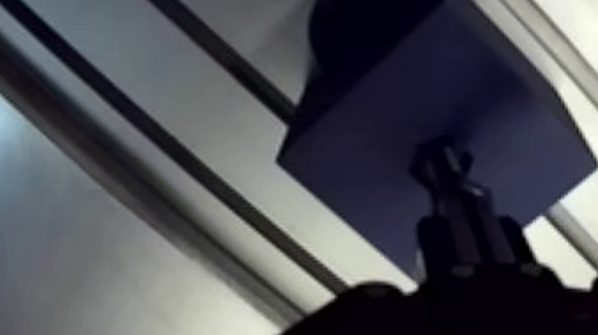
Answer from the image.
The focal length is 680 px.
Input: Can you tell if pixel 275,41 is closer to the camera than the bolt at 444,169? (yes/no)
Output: No
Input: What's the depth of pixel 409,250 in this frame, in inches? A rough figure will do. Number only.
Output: 9
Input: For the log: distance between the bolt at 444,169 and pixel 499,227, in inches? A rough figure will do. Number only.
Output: 2
